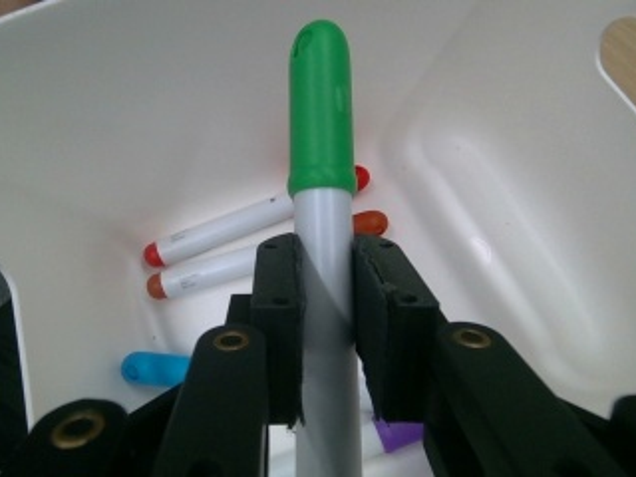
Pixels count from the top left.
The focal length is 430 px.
(1) Distance of pixel column 589, row 82 relative to pixel column 102, row 380? [centimeters] Answer in a sentence.
Solution: Pixel column 102, row 380 and pixel column 589, row 82 are 24.5 centimetres apart.
(2) Depth to pixel column 589, row 82, please. [centimeters] Answer in a sentence.
Solution: The estimated depth of pixel column 589, row 82 from the camera is 18.7 centimetres.
(3) does pixel column 477, row 317 sit further than 40 centimetres away from the lens
Solution: no
(4) farther from camera: pixel column 177, row 273 or pixel column 609, row 173? Answer in a sentence.
Solution: Seen from the camera, of pixel column 177, row 273 and pixel column 609, row 173 the further one is pixel column 177, row 273.
(5) Could you estimate how far pixel column 102, row 380 is from the camera? [centimeters] Answer in a sentence.
Solution: Judging by eye, pixel column 102, row 380 is 18.6 centimetres from the camera.
(6) Checking: how far is pixel column 477, row 317 from pixel column 519, row 68? [centimeters] Answer in a sentence.
Solution: The estimated distance from pixel column 519, row 68 to pixel column 477, row 317 is 12.3 centimetres.
(7) From where this photo was taken, how far away is pixel column 519, row 68? [centimeters] Answer in a sentence.
Solution: From the viewpoint of this photo, pixel column 519, row 68 is 20.6 centimetres away.
